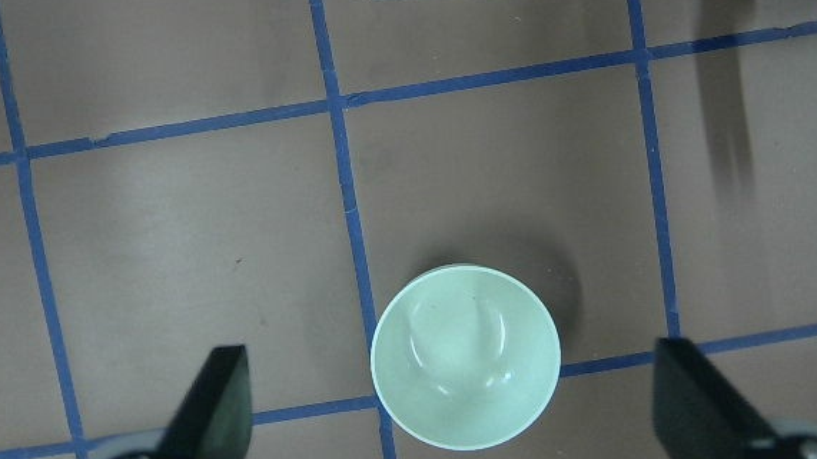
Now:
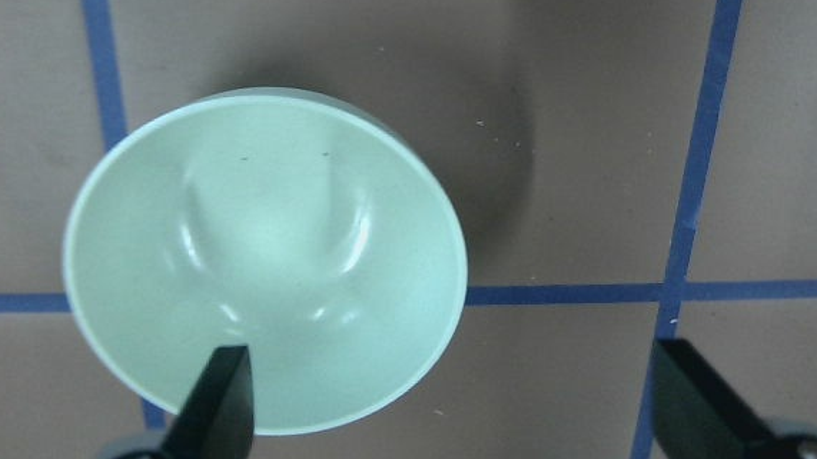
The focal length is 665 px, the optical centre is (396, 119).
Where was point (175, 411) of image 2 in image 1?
[424, 441]
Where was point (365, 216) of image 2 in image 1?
[502, 325]
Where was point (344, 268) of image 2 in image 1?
[496, 356]
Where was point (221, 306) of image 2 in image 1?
[437, 387]
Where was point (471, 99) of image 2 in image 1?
[542, 258]
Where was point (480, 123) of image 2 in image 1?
[549, 270]
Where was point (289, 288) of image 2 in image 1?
[465, 376]
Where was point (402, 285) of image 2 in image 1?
[527, 359]
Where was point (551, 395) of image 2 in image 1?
[623, 431]
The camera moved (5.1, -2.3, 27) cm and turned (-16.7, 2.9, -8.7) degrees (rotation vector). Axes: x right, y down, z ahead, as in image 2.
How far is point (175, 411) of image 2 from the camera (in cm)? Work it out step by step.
Same point in image 1: (424, 441)
Lens distortion: small
With the camera's turn undone = (424, 441) rotated by (16.7, -2.9, 8.7) degrees = (358, 225)
Disparity in y = 225 - 411 = -186 px
Pixels from centre = 225 - 119 = 106 px
Depth = (focal length * move down - pixels from centre * move ahead) / disparity = (665 * (-2.3) - 106 * 27) / (-186) = (-1529.5 - 2862) / (-186) = -4391.5 / (-186) = 23.6 cm
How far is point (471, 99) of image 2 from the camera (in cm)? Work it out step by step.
Same point in image 1: (542, 258)
Lens distortion: small
With the camera's turn undone = (542, 258) rotated by (16.7, -2.9, 8.7) degrees = (497, 80)
Disparity in x = 497 - 471 = 26 px
Pixels from centre = 497 - 396 = 101 px
Depth = (focal length * move right - pixels from centre * move ahead) / disparity = (665 * 5.1 - 101 * 27) / 26 = (3391.5 - 2727) / 26 = 664.5 / 26 = 25.6 cm
